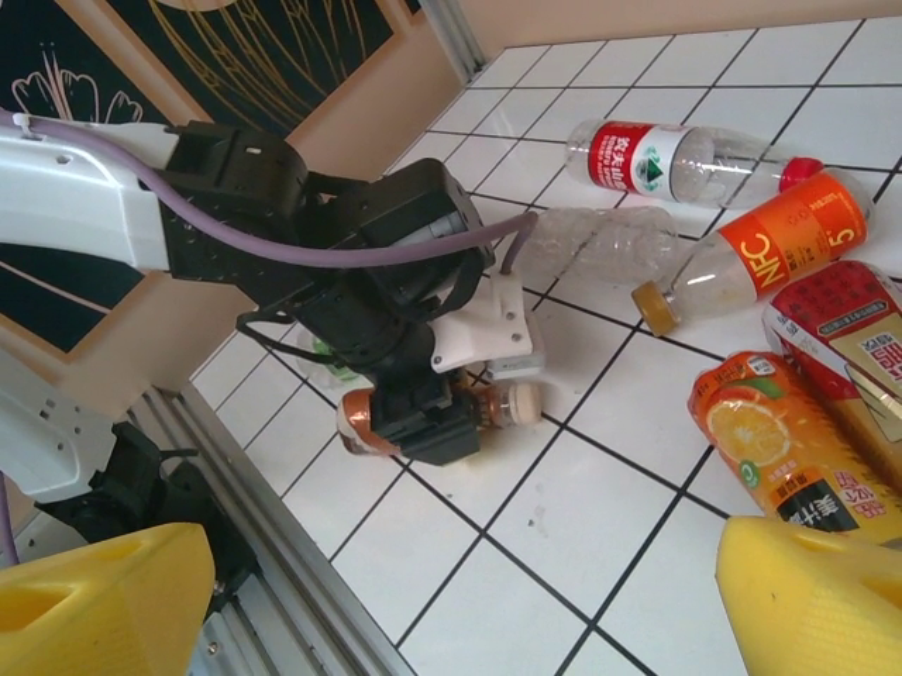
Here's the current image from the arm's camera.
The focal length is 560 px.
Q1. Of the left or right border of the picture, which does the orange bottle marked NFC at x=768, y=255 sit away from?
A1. left

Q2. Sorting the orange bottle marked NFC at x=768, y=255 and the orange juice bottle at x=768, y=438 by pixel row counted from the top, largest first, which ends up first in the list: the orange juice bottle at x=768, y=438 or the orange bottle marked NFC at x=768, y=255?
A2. the orange juice bottle

